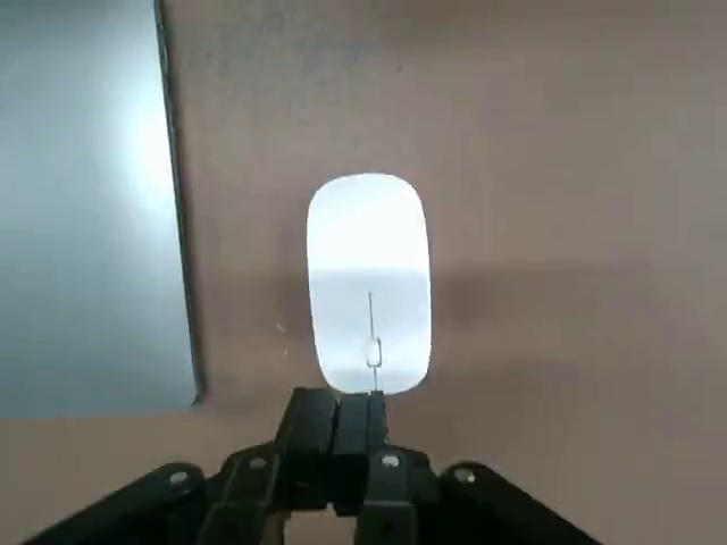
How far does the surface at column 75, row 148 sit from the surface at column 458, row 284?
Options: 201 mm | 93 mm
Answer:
201 mm
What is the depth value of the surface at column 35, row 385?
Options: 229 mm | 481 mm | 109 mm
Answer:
229 mm
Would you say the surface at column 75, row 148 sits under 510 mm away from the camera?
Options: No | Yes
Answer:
Yes
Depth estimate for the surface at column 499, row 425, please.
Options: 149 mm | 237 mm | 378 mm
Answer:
237 mm
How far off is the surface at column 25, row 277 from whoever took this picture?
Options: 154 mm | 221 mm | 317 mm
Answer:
221 mm
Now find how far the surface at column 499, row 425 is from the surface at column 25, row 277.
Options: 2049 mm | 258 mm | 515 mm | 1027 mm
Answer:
258 mm
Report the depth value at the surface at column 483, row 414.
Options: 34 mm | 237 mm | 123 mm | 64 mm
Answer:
237 mm
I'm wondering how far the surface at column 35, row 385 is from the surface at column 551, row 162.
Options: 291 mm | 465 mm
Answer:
291 mm
